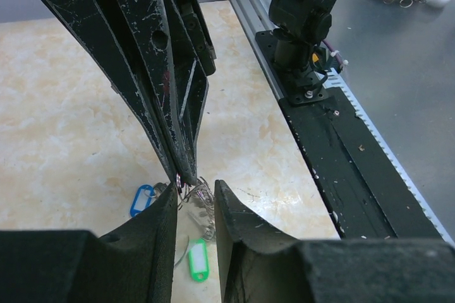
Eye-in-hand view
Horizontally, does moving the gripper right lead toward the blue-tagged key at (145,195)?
no

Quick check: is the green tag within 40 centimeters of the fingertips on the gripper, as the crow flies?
yes

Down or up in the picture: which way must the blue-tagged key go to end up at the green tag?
down

